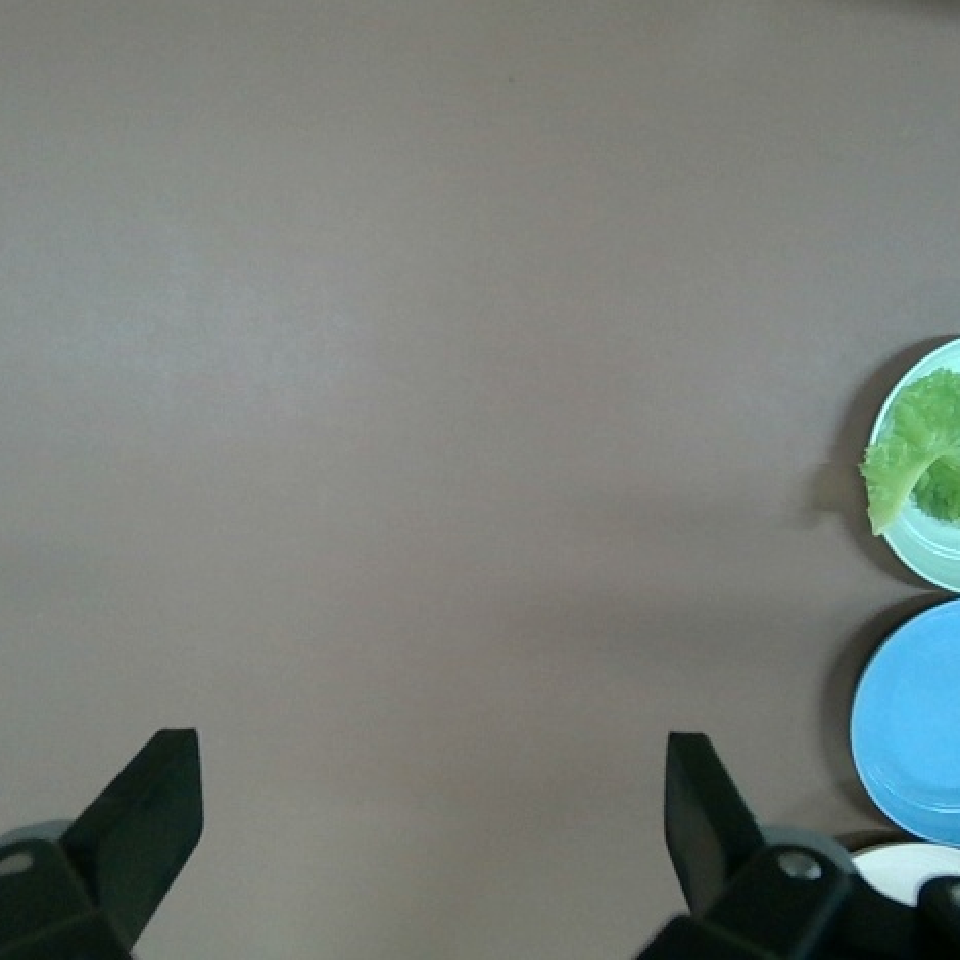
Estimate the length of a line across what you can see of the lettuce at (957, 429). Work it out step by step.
Real size ≈ 11.6 cm
Opposite edges: (957, 372), (957, 525)
Size in the image = 525 - 372 = 153 px
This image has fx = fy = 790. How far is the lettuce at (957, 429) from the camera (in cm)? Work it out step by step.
Distance = focal length · real size / size in the image = 790 · 11.6 / 153 = 59.9 cm
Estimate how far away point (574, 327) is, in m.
0.591
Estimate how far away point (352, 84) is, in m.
0.572
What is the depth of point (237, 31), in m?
0.567
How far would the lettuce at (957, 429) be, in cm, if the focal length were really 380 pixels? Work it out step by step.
Distance = focal length · real size / size in the image = 380 · 11.6 / 153 = 28.8 cm
